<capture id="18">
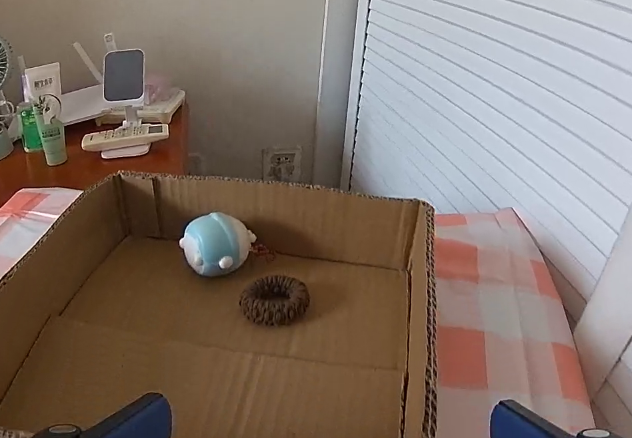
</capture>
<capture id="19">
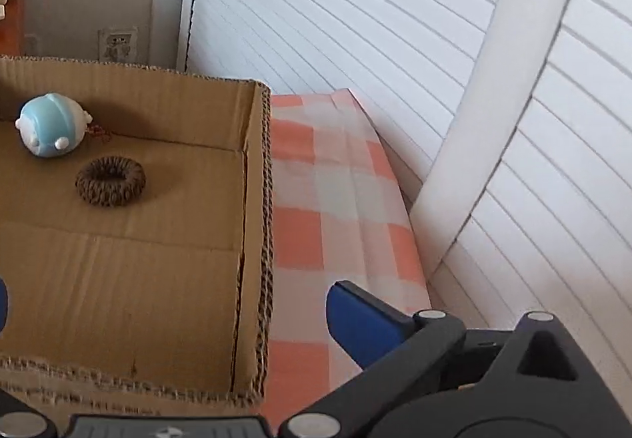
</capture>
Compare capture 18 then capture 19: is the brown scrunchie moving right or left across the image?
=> Left
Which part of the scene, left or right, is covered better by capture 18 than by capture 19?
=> Left
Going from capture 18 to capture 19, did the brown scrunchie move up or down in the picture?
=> Up
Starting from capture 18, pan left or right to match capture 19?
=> Right
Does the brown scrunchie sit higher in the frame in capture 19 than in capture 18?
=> Yes
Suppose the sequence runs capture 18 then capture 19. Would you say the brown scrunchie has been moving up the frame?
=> Yes
